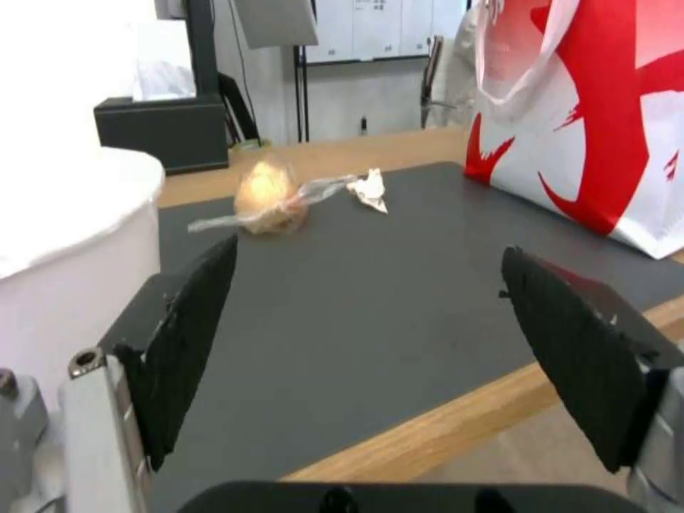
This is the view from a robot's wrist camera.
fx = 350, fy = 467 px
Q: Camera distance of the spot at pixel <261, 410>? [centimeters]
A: 22.8 cm
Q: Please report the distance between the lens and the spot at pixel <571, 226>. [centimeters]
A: 43.1 cm
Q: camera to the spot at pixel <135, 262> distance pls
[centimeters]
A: 23.6 cm
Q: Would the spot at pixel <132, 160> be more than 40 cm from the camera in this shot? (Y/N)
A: N
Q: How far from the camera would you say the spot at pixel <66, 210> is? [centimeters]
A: 31.9 cm
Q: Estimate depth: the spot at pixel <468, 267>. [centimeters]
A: 36.2 cm
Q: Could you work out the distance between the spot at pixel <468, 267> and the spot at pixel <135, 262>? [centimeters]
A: 30.1 cm
